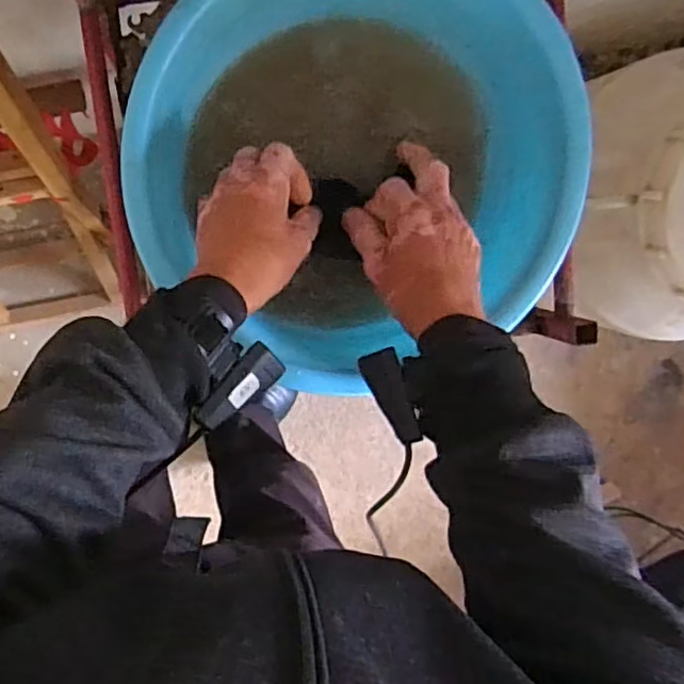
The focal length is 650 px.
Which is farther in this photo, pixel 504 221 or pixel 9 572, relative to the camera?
pixel 504 221

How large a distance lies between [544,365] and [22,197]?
1172mm

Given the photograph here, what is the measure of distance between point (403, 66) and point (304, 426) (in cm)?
95.1

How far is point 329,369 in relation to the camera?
1.770 ft

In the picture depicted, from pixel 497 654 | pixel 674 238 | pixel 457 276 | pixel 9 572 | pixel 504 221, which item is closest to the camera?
pixel 9 572

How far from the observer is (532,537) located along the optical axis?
38.8 cm

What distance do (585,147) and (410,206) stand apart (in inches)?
5.66

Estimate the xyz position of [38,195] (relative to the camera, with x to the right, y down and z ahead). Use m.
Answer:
(-0.402, -0.194, 0.799)

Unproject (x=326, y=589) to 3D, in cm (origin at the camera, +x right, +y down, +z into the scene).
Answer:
(-1.1, 12.0, 32.0)

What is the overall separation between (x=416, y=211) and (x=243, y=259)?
13.7 centimetres

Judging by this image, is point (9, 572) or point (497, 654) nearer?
point (9, 572)

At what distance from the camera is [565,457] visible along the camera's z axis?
0.42 m

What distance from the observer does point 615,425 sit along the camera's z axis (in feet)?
5.25

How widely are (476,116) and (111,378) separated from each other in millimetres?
414

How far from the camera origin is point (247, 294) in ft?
1.41

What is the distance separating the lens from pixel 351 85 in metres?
0.58

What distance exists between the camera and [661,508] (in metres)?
1.63

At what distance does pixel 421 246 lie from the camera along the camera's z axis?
48.5 cm

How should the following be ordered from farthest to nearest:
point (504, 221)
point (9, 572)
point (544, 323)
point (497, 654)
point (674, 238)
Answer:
point (674, 238), point (544, 323), point (504, 221), point (497, 654), point (9, 572)

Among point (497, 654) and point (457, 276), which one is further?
point (457, 276)

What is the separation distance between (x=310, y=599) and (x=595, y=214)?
80.7 centimetres

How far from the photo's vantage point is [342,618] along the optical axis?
0.990ft

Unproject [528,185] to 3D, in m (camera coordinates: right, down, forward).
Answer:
(0.145, -0.128, 0.567)
